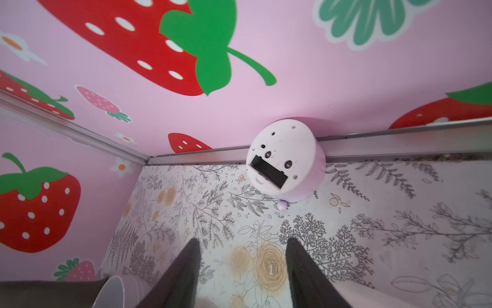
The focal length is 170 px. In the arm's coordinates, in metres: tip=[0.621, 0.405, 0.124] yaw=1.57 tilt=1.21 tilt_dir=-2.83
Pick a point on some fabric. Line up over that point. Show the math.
Fabric: at (392, 227)
Going straight down, the gripper lands at: (314, 265)
Error right in the image ≈ 0.067 m
Error up in the image ≈ 0.021 m
Image right, in the arm's axes = (cos(yaw), sin(yaw)) = (cos(1.57), sin(1.57)) = (0.001, 1.000)
Image up, in the arm's axes = (-sin(yaw), cos(yaw)) = (-1.000, 0.001)
Move = error right * image right + error up * image up = 0.067 * (0.001, 1.000) + 0.021 * (-1.000, 0.001) = (-0.021, 0.067) m
New position = tip + move = (0.621, 0.405) + (-0.021, 0.067) = (0.600, 0.472) m
Length of the move = sqrt((-0.021)^2 + 0.067^2) = 0.070 m
Lined up before the move (within 0.02 m)? 0.070 >= 0.02, so no
